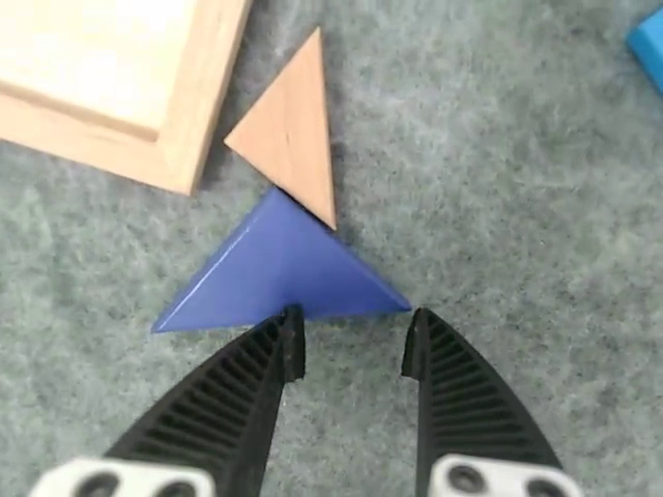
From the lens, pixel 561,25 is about 123 mm away.
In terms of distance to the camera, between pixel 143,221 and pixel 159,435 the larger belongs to pixel 143,221.
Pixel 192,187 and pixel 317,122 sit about 33 mm from each other.
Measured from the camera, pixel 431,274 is 129 mm away.
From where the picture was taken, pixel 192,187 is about 110 mm away.
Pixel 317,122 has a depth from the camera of 110 mm.
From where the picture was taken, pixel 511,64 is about 123 mm away.
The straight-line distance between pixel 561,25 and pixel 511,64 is 17 mm.
